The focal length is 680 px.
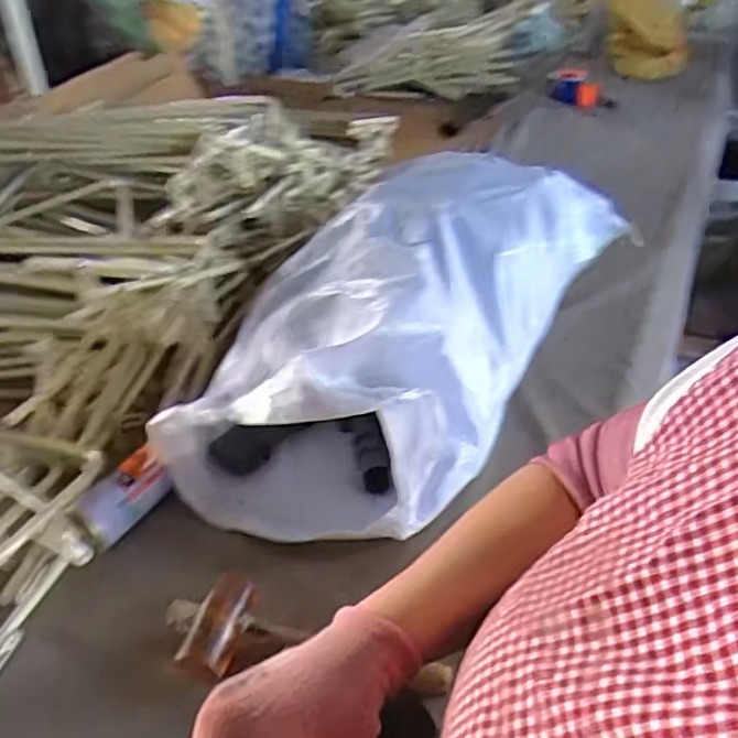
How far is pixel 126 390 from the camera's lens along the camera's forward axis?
3.011ft

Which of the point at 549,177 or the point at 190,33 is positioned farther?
the point at 190,33

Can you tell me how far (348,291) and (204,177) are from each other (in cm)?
47.4

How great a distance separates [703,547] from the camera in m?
0.23

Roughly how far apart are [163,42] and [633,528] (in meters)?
2.60

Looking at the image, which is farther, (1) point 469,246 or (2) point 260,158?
(2) point 260,158

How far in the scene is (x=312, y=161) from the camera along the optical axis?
1.24 metres

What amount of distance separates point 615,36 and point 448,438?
1740 millimetres

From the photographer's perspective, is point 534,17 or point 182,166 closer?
point 182,166

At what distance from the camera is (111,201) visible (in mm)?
1244

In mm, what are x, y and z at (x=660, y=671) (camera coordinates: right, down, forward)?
(93, 96, 218)

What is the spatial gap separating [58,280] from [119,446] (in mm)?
297

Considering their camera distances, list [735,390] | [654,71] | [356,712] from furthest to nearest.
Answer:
[654,71] > [356,712] > [735,390]

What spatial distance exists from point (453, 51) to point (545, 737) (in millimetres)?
2162

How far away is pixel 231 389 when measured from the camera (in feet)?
2.62

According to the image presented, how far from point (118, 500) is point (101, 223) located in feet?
2.06

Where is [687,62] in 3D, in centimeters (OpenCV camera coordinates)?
(87.6, -84.2, 188.0)

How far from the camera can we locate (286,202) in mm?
1226

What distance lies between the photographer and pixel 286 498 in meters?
0.85

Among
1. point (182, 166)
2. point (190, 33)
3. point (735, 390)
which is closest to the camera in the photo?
point (735, 390)

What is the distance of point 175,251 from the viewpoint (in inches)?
41.74

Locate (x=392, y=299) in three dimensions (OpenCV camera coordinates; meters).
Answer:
(0.027, -0.080, 0.780)

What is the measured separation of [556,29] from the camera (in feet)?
7.63
